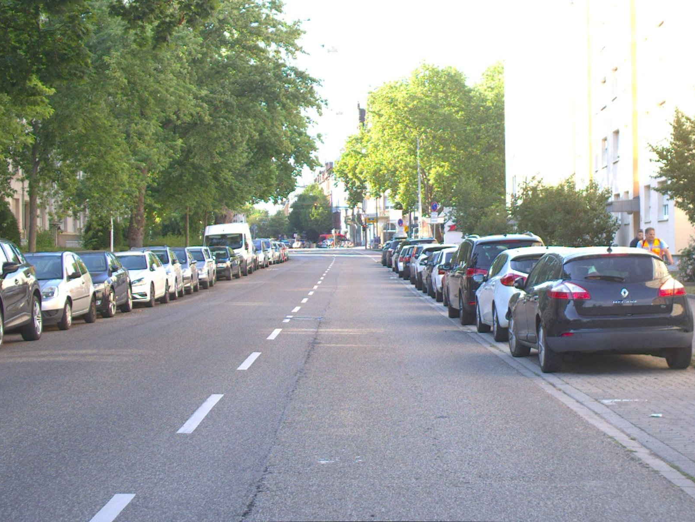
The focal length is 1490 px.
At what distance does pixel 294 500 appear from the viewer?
903 cm

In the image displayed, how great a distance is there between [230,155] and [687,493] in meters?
68.4

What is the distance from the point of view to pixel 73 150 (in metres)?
46.9

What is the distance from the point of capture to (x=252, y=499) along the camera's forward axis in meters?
9.17

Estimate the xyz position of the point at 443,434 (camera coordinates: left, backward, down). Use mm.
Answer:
(-780, -12120, 1401)

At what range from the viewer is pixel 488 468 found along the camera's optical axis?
1028 cm

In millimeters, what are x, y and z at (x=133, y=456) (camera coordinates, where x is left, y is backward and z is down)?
(1543, -10766, 1395)

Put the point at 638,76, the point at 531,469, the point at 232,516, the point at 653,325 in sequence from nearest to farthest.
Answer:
the point at 232,516
the point at 531,469
the point at 653,325
the point at 638,76

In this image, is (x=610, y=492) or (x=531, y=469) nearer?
(x=610, y=492)

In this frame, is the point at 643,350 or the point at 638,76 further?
the point at 638,76

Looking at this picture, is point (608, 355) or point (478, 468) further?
point (608, 355)

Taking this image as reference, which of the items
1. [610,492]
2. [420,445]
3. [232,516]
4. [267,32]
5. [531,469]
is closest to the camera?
[232,516]

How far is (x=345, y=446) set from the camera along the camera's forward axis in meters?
11.4

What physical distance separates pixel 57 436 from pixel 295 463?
2292mm

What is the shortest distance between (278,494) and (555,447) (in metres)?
2.84

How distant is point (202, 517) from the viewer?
27.5 feet

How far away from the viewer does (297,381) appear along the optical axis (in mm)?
16729

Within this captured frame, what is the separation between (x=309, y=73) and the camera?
7266cm

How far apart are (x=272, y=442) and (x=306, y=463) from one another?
117 centimetres

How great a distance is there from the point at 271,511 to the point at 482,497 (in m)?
1.32

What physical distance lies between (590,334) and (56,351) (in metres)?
7.95

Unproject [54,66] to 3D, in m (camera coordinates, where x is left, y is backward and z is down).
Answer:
(5.51, -28.15, -3.64)

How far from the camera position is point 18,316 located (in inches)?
856
